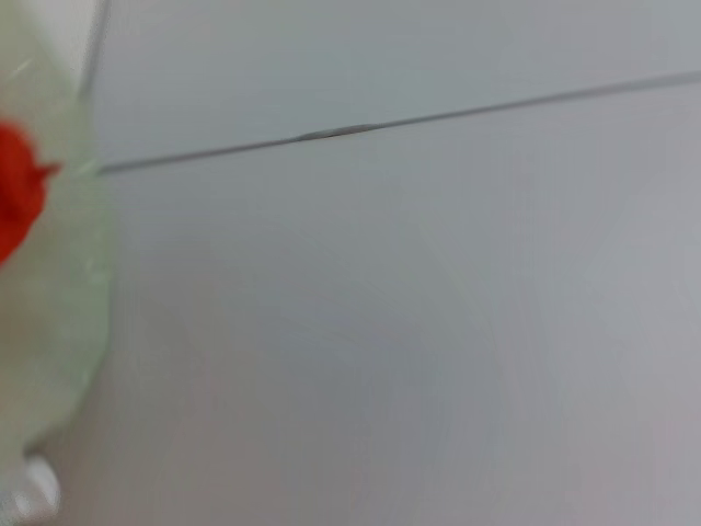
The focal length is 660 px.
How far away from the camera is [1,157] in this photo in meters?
0.291

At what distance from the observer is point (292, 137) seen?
0.443m

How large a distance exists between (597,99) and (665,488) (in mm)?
224

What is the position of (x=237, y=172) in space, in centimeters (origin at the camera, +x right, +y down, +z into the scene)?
(-8.0, -6.1, 44.0)

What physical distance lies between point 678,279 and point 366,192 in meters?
0.181

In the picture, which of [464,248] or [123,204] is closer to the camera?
[464,248]

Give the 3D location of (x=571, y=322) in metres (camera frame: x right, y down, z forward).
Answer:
(0.112, 0.030, 0.350)

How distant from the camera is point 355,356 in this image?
0.368 metres

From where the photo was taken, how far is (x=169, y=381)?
1.268 ft

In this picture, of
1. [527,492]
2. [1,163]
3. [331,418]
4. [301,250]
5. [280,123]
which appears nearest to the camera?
[1,163]

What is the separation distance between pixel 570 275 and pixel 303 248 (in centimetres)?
15.5

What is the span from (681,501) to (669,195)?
6.31 inches

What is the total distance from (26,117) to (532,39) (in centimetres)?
30.7

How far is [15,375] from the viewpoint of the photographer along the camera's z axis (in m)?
0.338

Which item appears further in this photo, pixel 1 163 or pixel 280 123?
pixel 280 123

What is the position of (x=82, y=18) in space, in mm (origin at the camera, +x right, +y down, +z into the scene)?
(-218, -195, 530)

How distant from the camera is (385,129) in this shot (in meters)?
0.429

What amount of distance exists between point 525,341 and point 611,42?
205mm

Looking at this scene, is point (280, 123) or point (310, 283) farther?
point (280, 123)

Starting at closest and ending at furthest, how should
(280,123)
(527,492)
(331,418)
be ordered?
(527,492), (331,418), (280,123)

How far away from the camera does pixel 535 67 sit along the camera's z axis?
424 millimetres

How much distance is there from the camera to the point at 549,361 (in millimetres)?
344

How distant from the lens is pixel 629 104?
1.304ft
